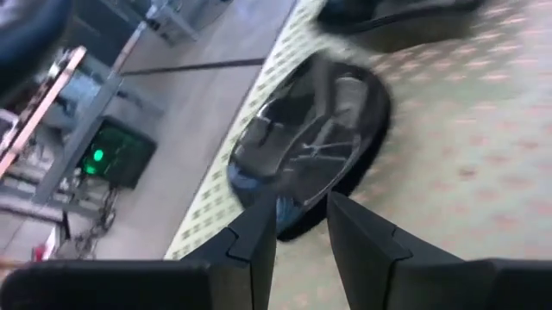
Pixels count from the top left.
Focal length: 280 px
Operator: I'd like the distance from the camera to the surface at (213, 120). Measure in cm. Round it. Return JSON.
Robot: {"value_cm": 219}
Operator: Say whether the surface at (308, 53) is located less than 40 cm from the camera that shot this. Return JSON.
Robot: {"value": true}
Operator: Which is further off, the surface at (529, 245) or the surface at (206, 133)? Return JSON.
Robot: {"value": "surface at (206, 133)"}
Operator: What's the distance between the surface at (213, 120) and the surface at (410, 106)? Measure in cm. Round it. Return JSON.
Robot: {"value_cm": 215}
